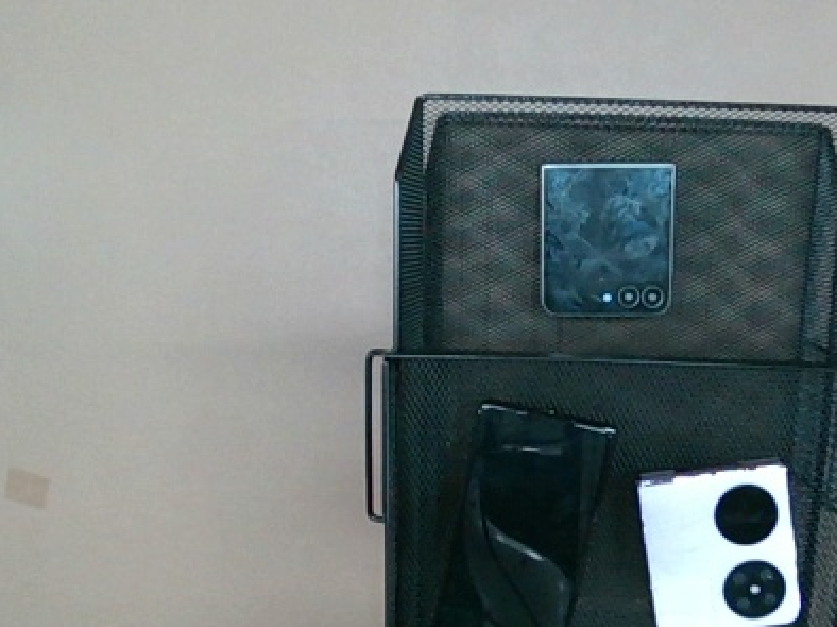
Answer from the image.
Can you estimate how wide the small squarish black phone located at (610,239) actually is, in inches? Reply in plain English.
Side to side, the width of the small squarish black phone located at (610,239) is about 3.1 in.
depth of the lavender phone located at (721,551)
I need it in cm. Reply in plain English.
The lavender phone located at (721,551) lies at roughly 41.6 cm from the camera.
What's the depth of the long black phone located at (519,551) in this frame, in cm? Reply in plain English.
Along the camera's viewing axis, the long black phone located at (519,551) is 42.5 cm out.
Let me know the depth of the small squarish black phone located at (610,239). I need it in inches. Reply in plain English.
The estimated depth of the small squarish black phone located at (610,239) from the camera is 19.1 in.
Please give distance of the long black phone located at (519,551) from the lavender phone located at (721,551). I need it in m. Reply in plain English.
The estimated distance from the lavender phone located at (721,551) to the long black phone located at (519,551) is 0.103 m.
